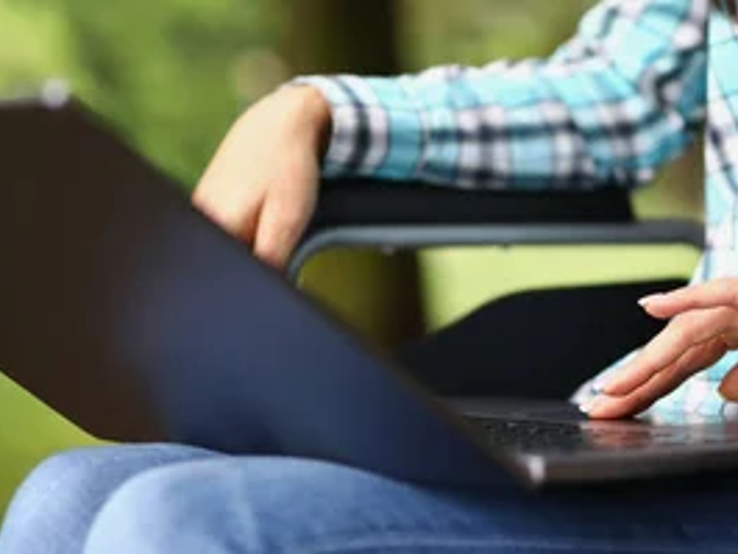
Next: the laptop keyboard or the metal frame bar near (499,238), which is closer to the camera?
(A) the metal frame bar (B) the laptop keyboard
-> B
Can you measure the laptop keyboard near (594,435) to the metal frame bar near (499,238)?
(A) 0.64 meters (B) 1.38 meters (C) 0.30 meters (D) 2.97 meters
-> A
